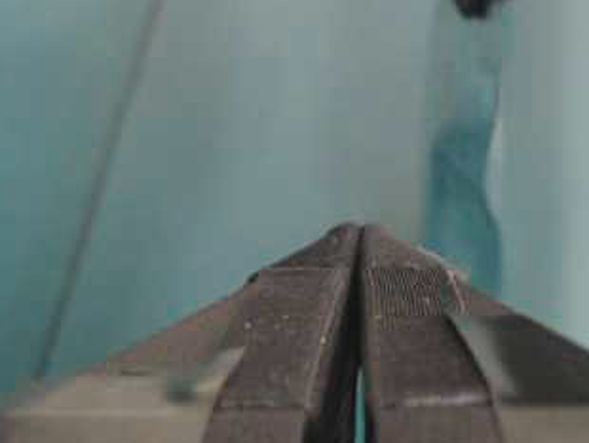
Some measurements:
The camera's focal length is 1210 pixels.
The range from the camera to the surface at <523, 215> is 0.461 m.
Along the camera's viewing axis, the surface at <287, 23> is 0.538 m out.
In this photo, of the surface at <135, 265> and the surface at <342, 6>, the more distant one is the surface at <342, 6>.
The z-distance from the camera to the surface at <341, 57> is 0.522 m.
The camera's distance to the surface at <293, 179> comes out to 0.476 m.
The surface at <339, 86> has a depth from the camera of 0.511 m.
The distance from the surface at <523, 215> to the surface at <341, 57> is 0.114 m.
